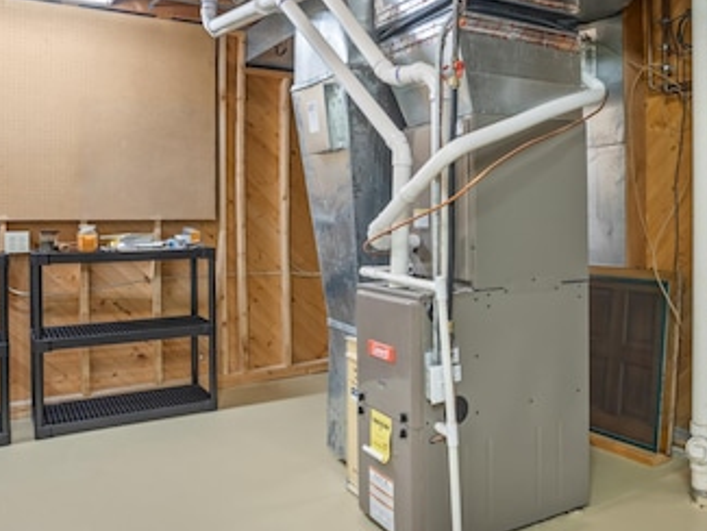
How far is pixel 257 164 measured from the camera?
528 cm

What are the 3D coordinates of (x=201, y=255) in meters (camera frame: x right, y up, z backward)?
(-0.98, 0.08, -4.49)

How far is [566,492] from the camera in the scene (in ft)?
9.02

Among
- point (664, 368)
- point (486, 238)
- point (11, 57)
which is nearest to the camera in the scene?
point (486, 238)

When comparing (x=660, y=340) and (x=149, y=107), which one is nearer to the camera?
(x=660, y=340)

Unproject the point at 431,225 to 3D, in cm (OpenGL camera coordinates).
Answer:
(30, 16, -249)

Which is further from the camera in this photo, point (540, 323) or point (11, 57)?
point (11, 57)

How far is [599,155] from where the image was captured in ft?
11.8

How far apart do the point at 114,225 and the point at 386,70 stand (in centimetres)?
287

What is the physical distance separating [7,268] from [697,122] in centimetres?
381

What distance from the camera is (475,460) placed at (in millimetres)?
2511

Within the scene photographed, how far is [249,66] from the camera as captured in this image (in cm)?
509

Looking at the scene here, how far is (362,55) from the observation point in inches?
113

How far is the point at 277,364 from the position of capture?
540cm

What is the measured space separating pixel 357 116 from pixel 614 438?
2.19 m

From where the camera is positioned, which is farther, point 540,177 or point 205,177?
point 205,177

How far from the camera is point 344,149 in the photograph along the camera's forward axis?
10.1 ft

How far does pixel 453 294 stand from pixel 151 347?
3128 millimetres

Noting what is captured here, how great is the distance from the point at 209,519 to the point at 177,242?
2138mm

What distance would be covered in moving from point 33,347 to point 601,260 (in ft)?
11.1

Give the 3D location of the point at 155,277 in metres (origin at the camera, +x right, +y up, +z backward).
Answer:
(-1.38, -0.07, -4.89)

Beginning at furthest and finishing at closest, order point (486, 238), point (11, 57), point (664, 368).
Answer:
point (11, 57) → point (664, 368) → point (486, 238)

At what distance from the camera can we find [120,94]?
4.65m
